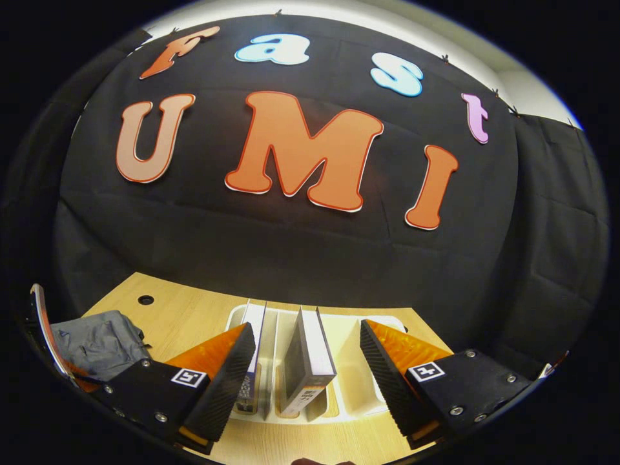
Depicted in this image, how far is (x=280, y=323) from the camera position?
0.347 meters

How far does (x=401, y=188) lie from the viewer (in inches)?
20.28

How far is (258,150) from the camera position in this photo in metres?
0.440

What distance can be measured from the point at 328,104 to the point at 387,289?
0.656 m

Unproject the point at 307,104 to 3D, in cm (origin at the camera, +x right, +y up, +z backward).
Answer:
(-0.3, 35.1, -41.1)

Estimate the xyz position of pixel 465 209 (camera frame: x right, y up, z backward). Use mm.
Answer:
(543, 95, -563)

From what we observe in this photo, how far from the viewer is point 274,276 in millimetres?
590

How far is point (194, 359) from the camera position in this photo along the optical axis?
0.080 meters

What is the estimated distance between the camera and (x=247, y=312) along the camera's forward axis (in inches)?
10.45

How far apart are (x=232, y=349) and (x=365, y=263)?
1.782 ft

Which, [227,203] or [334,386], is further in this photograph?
[227,203]

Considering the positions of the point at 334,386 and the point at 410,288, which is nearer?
the point at 334,386

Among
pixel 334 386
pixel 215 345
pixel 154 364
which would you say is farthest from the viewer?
pixel 334 386

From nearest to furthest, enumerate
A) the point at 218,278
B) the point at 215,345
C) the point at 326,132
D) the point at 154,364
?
1. the point at 154,364
2. the point at 215,345
3. the point at 326,132
4. the point at 218,278

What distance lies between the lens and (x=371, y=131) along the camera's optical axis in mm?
447

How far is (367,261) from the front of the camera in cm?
59.5

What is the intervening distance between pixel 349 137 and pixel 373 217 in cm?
24.5

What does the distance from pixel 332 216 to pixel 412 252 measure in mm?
301

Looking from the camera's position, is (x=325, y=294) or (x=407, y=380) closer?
(x=407, y=380)

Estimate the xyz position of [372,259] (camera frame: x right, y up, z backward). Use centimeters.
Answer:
(18.9, -9.0, -59.4)

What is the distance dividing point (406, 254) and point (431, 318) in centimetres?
45.7

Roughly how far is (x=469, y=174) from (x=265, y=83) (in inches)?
27.28

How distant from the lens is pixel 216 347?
0.098 metres
